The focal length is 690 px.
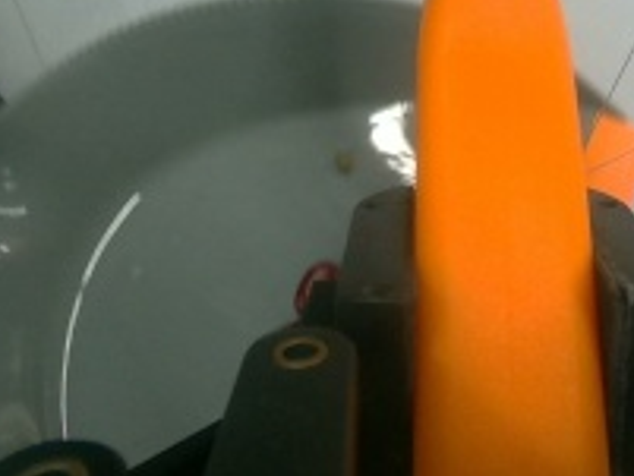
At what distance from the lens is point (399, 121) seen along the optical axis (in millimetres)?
197

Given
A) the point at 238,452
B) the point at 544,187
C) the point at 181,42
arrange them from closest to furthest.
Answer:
the point at 238,452
the point at 544,187
the point at 181,42

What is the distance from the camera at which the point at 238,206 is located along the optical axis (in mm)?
199

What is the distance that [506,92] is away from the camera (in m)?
0.092

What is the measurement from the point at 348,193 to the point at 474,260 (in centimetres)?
11.0

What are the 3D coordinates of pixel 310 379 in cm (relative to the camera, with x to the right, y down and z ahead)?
(0.0, 1.4, 6.8)

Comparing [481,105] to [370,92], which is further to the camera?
[370,92]

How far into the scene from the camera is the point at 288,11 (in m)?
0.189

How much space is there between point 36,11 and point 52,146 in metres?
0.079

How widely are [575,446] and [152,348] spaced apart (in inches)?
5.31

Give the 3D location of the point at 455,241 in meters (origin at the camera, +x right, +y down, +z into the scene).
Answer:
(0.018, 0.000, 0.085)

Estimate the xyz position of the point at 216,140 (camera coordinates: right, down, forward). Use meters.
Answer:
(-0.029, -0.029, 0.206)

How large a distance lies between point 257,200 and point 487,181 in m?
0.117

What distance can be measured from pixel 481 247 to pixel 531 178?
12 mm

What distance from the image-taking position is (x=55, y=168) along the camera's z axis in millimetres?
192

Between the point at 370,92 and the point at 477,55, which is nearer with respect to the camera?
the point at 477,55

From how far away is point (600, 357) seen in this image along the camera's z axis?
3.06 inches

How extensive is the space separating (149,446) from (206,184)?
2.82 inches

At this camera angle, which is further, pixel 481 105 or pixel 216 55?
pixel 216 55

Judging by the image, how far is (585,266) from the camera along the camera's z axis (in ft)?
0.268

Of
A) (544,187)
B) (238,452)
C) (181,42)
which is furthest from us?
(181,42)

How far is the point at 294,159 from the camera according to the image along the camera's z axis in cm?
20.1

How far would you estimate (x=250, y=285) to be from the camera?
18.9 centimetres
